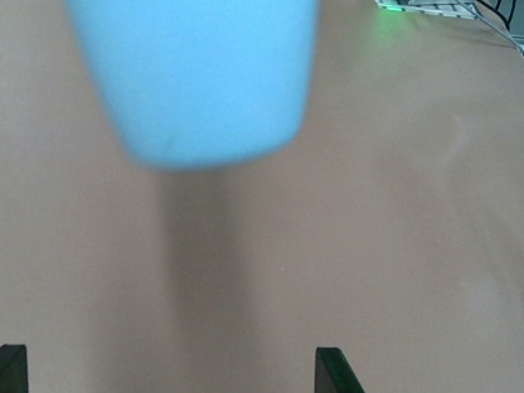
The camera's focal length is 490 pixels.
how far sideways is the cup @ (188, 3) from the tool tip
Right: 0.6 centimetres
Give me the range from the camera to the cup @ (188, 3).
13.6 centimetres
